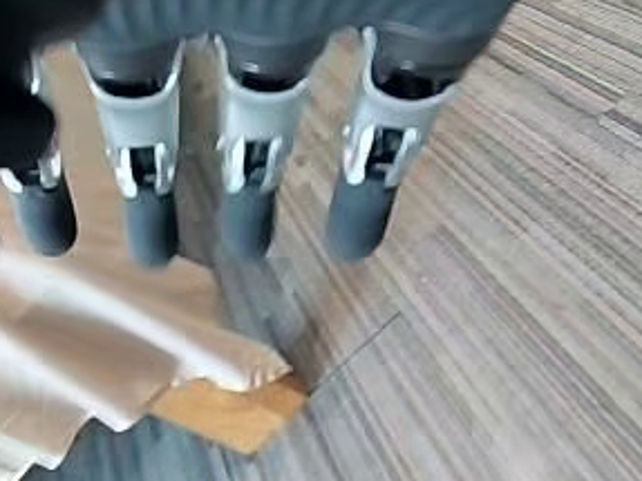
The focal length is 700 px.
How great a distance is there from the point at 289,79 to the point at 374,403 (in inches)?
27.41

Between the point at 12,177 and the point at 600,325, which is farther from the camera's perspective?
the point at 600,325

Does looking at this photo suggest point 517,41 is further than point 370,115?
Yes

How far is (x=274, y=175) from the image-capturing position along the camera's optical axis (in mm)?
173

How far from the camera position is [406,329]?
83.2cm

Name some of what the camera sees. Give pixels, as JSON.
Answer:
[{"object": "beige sheet", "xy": [54, 354]}]

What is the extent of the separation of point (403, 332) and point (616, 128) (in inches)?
10.77

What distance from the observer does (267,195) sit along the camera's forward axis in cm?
17.6

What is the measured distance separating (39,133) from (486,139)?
0.852 metres

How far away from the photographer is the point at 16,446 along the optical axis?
0.733m

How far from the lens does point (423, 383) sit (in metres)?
0.780

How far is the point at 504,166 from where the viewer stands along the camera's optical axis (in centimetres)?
85.5

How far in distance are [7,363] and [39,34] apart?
0.715 metres

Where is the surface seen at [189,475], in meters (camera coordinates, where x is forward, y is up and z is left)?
(0.954, -0.330, 0.179)

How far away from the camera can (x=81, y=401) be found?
2.363 feet

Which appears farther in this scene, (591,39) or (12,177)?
(591,39)

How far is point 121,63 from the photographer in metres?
0.128

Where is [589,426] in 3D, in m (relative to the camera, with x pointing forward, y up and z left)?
(0.651, -0.160, -0.222)
